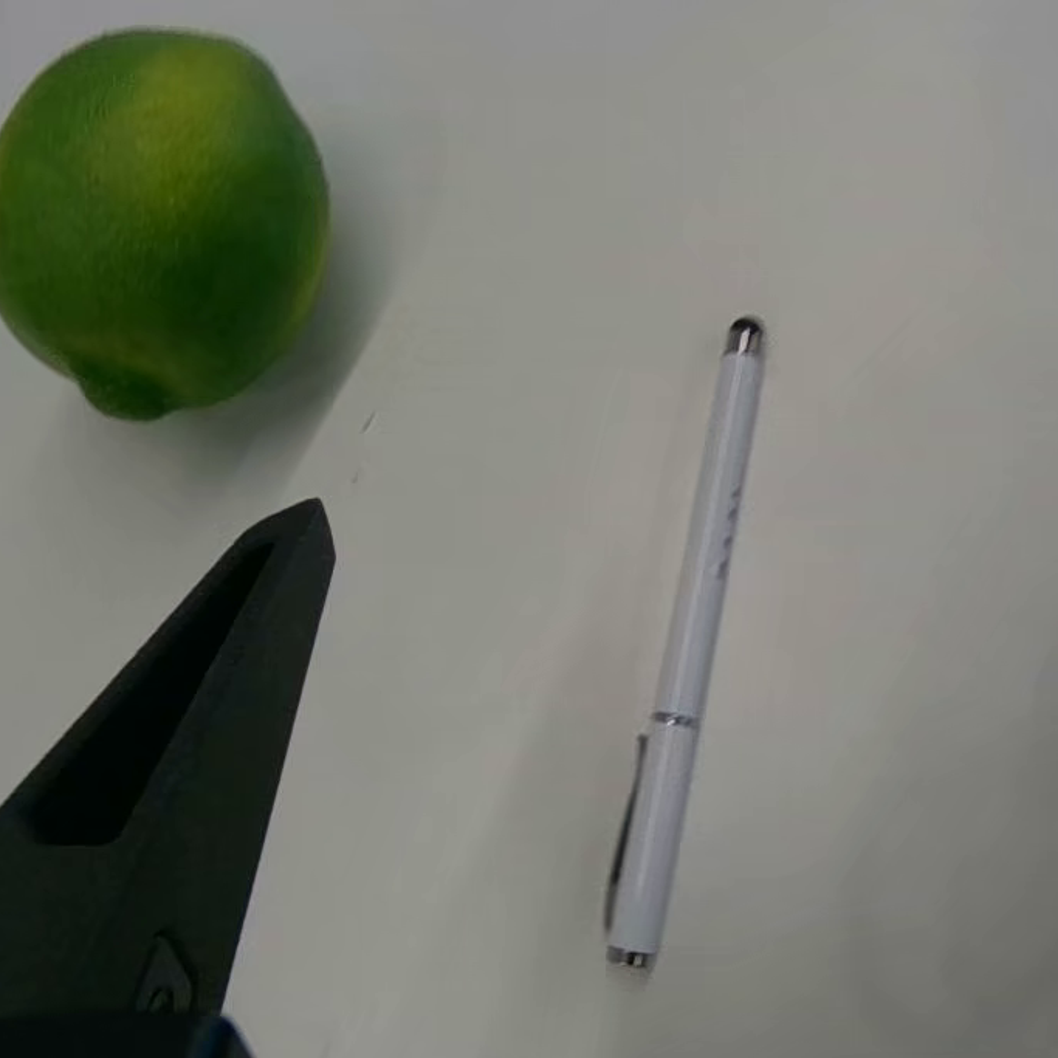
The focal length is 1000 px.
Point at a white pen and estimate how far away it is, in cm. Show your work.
Location: (654, 815)
Opposite edges: (624, 966), (753, 320)
Size in the image = sqrt((753 - 624)^2 + (966 - 320)^2) = 659 px
Physical size ≈ 14.2 cm
Depth = focal length * physical size / size in the image = 1000 * 14.2 / 659 = 21.5 cm
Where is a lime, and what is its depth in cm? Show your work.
Location: (152, 199)
Opposite edges: (2, 314), (306, 128)
Size in the image = sqrt((306 - 2)^2 + (314 - 128)^2) = 356 px
Physical size ≈ 7.2 cm
Depth = focal length * physical size / size in the image = 1000 * 7.2 / 356 = 20.2 cm
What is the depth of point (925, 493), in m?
0.218
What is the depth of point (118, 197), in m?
0.186
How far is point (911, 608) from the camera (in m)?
0.211
